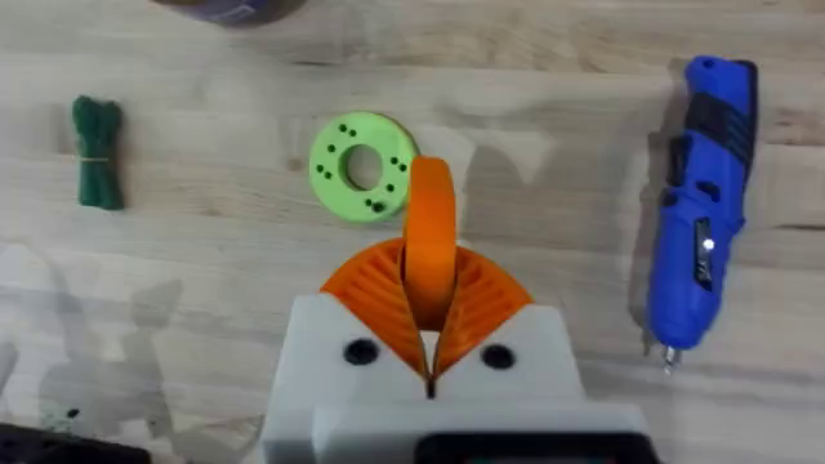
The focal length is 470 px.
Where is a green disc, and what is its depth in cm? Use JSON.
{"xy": [359, 128], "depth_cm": 37.4}
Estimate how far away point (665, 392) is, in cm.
38.0
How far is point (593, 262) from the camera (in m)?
0.377
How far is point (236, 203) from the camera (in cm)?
42.1
